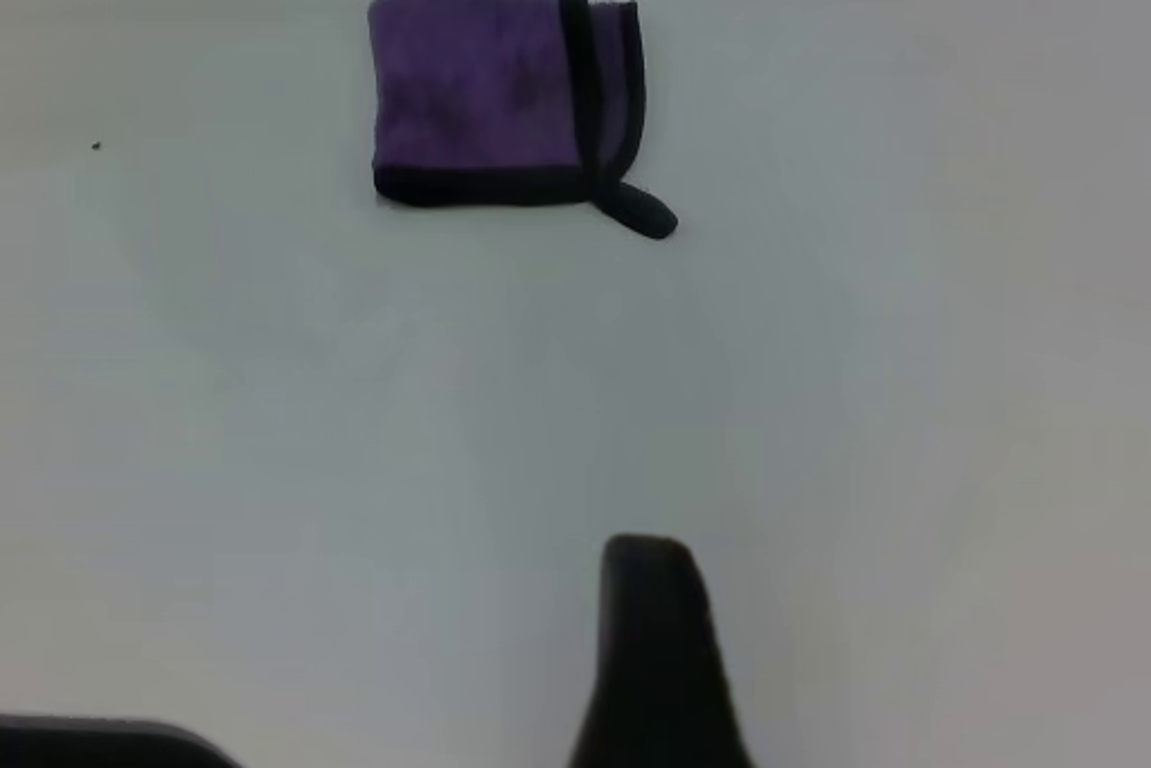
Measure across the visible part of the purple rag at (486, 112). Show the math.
True span: about 11.4 cm
Opposite edges: (379, 110), (643, 115)
Apparent span = sqrt((643 - 379)^2 + (115 - 110)^2) = 264 px
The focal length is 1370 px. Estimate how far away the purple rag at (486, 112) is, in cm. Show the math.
Distance = focal length * true span / apparent span = 1370 * 11.4 / 264 = 59.2 cm
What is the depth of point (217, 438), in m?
0.518
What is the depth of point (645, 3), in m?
0.638
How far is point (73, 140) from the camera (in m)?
0.597
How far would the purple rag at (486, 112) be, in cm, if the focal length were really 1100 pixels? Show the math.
Distance = focal length * true span / apparent span = 1100 * 11.4 / 264 = 47.5 cm
